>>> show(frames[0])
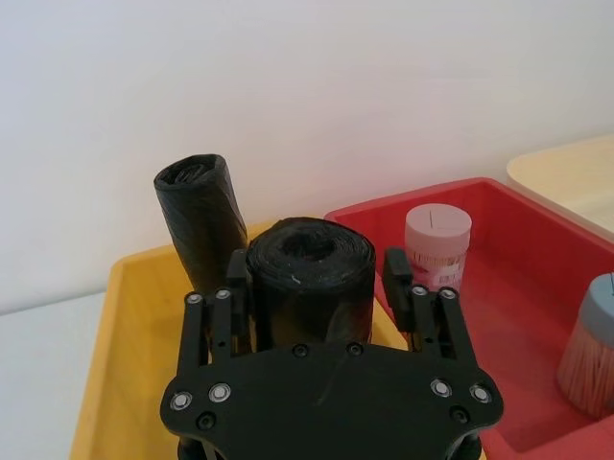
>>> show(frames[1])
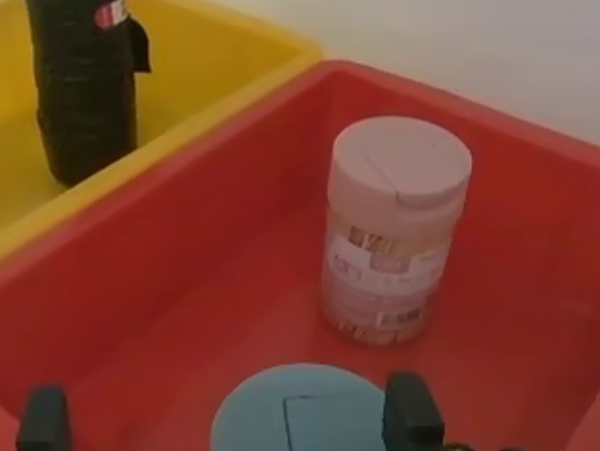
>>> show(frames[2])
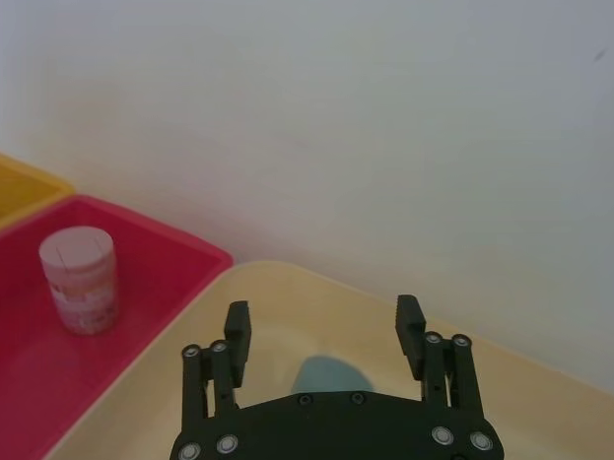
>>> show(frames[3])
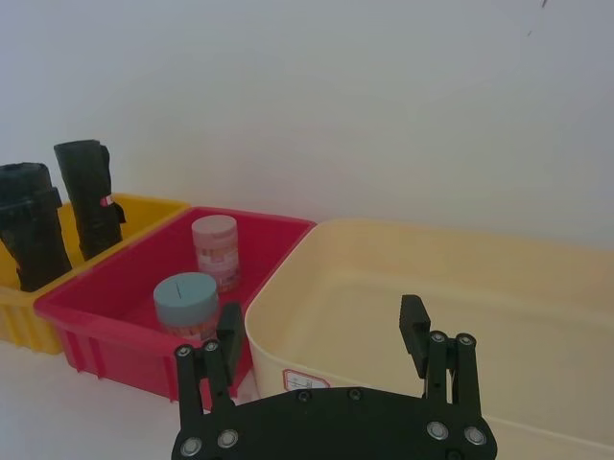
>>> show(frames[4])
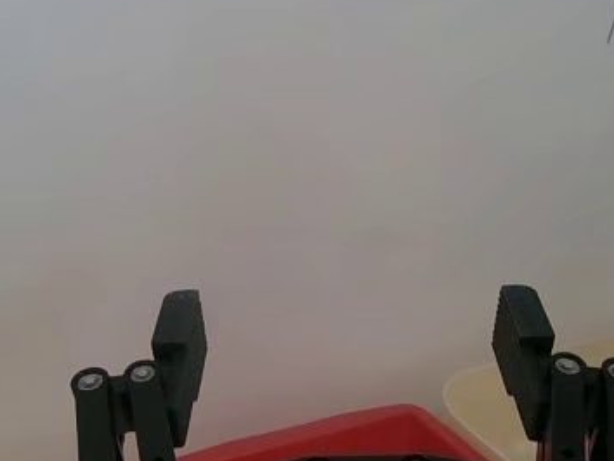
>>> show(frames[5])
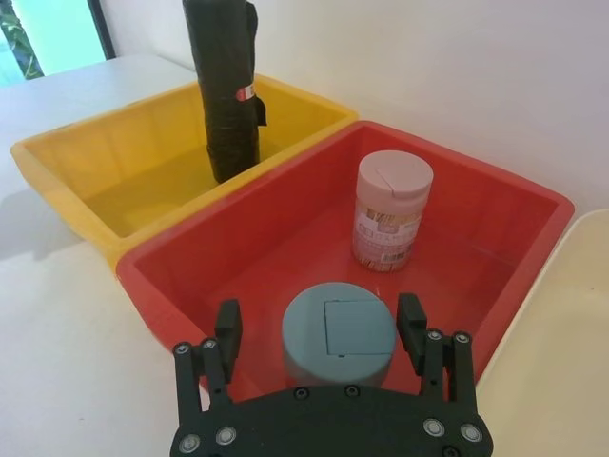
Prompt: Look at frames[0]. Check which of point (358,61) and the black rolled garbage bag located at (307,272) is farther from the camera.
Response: Point (358,61)

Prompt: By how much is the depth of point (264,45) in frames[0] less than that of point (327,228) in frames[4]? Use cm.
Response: 12.6 centimeters

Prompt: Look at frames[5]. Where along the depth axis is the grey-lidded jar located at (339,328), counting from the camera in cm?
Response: 15.9 centimeters

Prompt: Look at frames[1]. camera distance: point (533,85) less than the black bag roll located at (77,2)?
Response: No

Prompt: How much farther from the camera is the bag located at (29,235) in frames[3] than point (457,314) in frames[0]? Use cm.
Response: 21.4 centimeters

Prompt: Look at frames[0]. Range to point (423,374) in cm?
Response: 10.8 centimeters

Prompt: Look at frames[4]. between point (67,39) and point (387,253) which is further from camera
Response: Point (387,253)

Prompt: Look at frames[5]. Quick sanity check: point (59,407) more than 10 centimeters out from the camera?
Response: Yes

